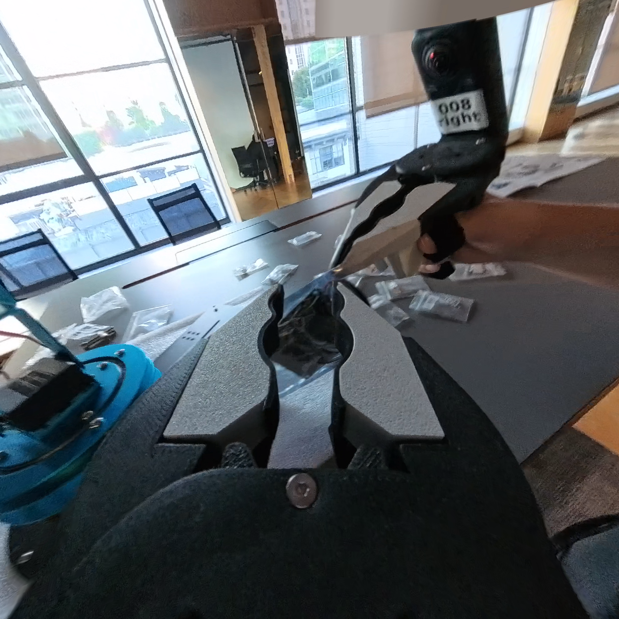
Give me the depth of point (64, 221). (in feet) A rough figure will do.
Around 9 ft.

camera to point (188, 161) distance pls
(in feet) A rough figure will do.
Around 10 ft.

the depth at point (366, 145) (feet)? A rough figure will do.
Around 13 ft.

